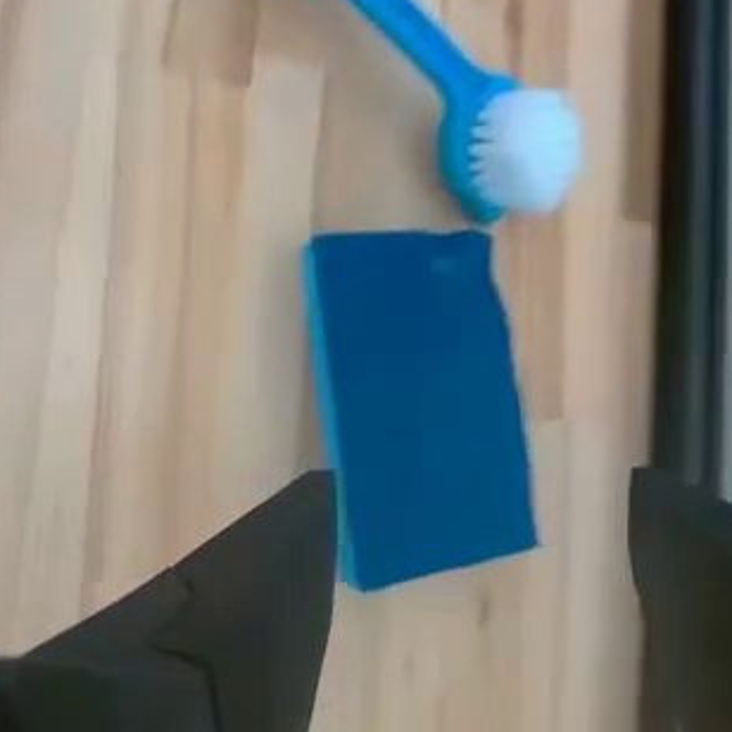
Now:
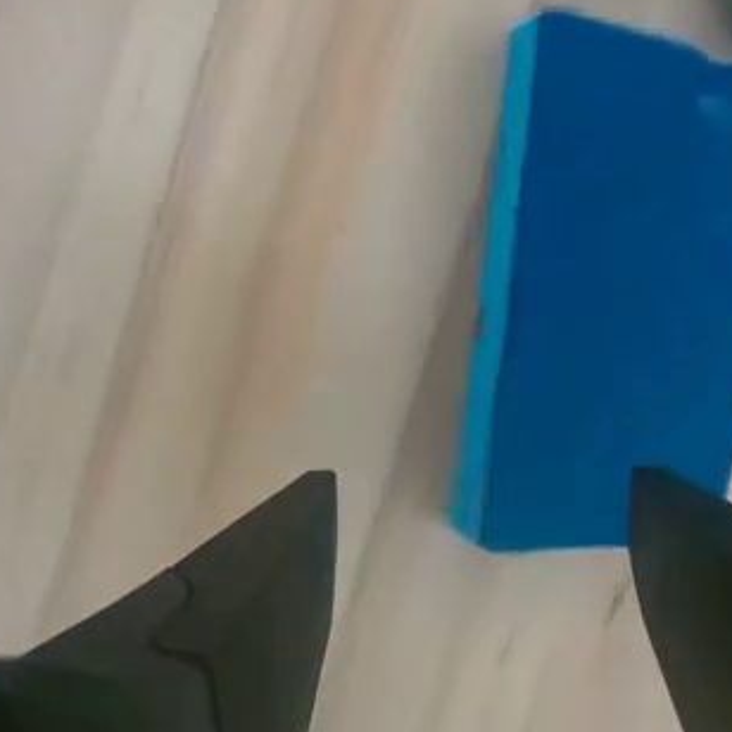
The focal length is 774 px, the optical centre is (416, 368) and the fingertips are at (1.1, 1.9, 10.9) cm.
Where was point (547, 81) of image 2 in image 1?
[329, 283]
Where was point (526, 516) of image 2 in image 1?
[387, 560]
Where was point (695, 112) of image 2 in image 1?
[433, 271]
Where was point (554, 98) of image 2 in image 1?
[335, 290]
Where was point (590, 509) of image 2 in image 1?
[441, 542]
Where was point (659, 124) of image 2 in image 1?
[410, 285]
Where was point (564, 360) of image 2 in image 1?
[387, 451]
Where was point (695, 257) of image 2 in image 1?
[458, 360]
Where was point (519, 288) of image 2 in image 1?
[343, 415]
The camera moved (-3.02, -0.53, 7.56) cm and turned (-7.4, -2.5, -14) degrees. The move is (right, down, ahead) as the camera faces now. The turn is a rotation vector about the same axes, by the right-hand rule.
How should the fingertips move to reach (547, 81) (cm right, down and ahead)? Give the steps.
Same point in image 1: (329, 283)
Lens distortion: small
Without the rotation = (329, 283) rotated by (7.4, 2.5, 14) degrees = (397, 166)
Shift in x = 397 - 547 = -150 px
Pixels from centre = 397 - 416 = -19 px
Depth = (focal length * move right - pixels from centre * move ahead) / shift = (774 * (-3.02) - (-19) * 7.56) / (-150) = (-2337.48 - (-143.64)) / (-150) = -2193.84 / (-150) = 14.6 cm
Right of the camera = (x - centre x) * depth / focal length = (547 - 416) * 14.6 / 774 = 2.5 cm
Down from the camera = (y - centre y) * depth / focal length = (81 - 368) * 14.6 / 774 = -5.4 cm
From the fingertips = (right, down, depth) - fingertips = (2.5, -5.4, 14.6) - (1.1, 1.9, 10.9) = (1.4, -7.3, 3.7) cm
Would the fingertips close on that exact spot? no
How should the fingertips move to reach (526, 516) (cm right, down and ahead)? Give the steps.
Same point in image 1: (387, 560)
Lens distortion: small
Without the rotation = (387, 560) rotated by (7.4, 2.5, 14) degrees = (388, 449)
Shift in x = 388 - 526 = -138 px
Pixels from centre = 388 - 416 = -28 px
Depth = (focal length * move right - pixels from centre * move ahead) / shift = (774 * (-3.02) - (-28) * 7.56) / (-138) = (-2337.48 - (-211.68)) / (-138) = -2125.8 / (-138) = 15.4 cm
Right of the camera = (x - centre x) * depth / focal length = (526 - 416) * 15.4 / 774 = 2.2 cm
Down from the camera = (y - centre y) * depth / focal length = (516 - 368) * 15.4 / 774 = 2.9 cm
From the fingertips = (right, down, depth) - fingertips = (2.2, 2.9, 15.4) - (1.1, 1.9, 10.9) = (1.1, 1.0, 4.5) cm
Would the fingertips close on that exact spot? no
